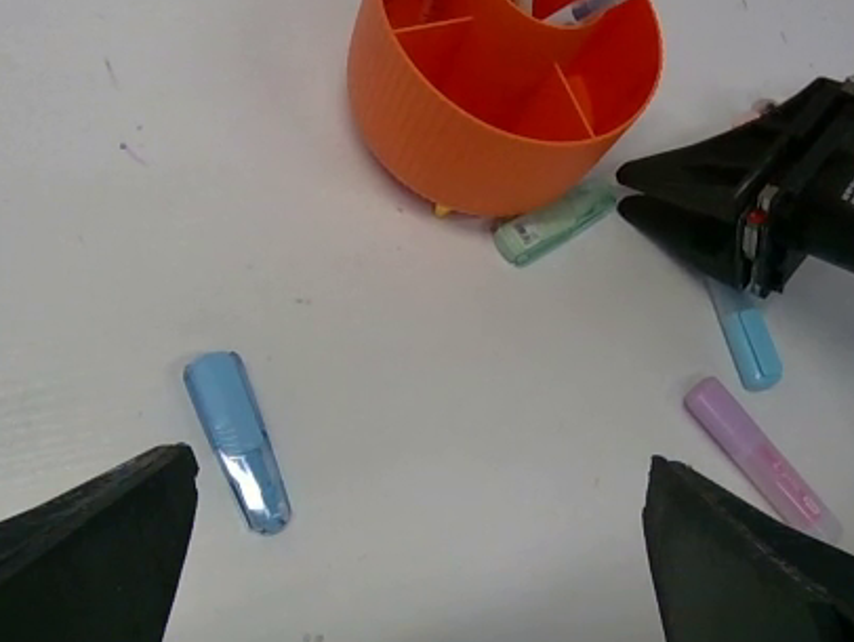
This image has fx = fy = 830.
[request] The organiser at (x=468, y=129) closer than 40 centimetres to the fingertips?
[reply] yes
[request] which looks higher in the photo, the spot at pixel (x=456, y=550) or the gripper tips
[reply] the gripper tips
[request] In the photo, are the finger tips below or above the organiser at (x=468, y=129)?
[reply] below
